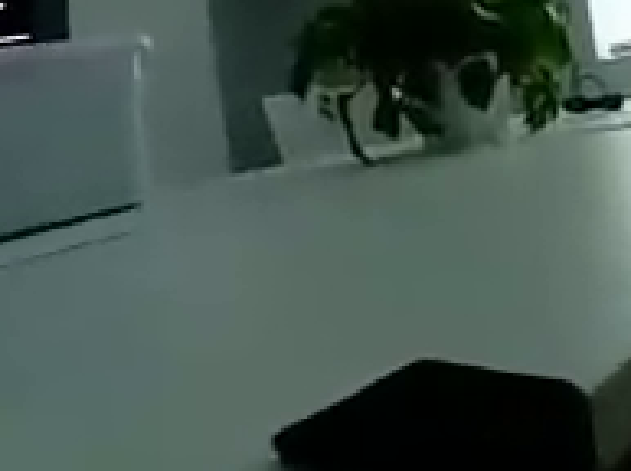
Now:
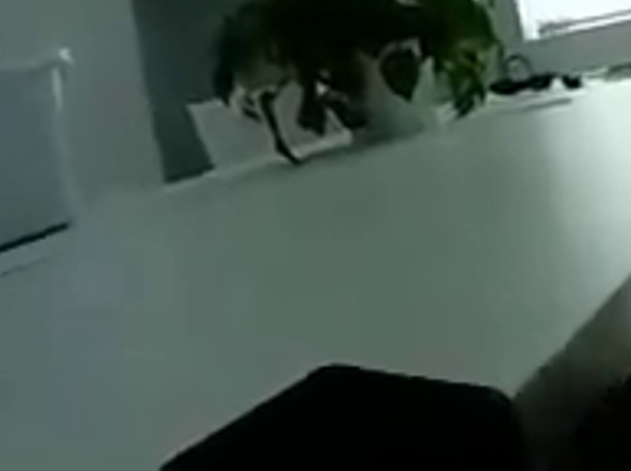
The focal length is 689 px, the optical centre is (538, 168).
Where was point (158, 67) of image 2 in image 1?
[232, 59]
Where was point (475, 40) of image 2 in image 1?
[552, 58]
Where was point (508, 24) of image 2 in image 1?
[583, 43]
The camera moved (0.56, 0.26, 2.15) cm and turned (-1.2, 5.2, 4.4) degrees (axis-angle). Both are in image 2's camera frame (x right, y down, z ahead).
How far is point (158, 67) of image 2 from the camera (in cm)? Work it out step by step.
Match in image 1: (232, 59)
Lens distortion: too large to triangulate
Estimated depth: about 369.7 cm
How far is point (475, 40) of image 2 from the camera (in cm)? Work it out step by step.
Match in image 1: (552, 58)
Lens distortion: small
With the camera's turn undone = (552, 58) rotated by (1.2, -5.2, -4.4) degrees = (480, 44)
Disparity in x = 480 - 475 = 5 px, too small to triangulate
Estimated depth: about 97.5 cm
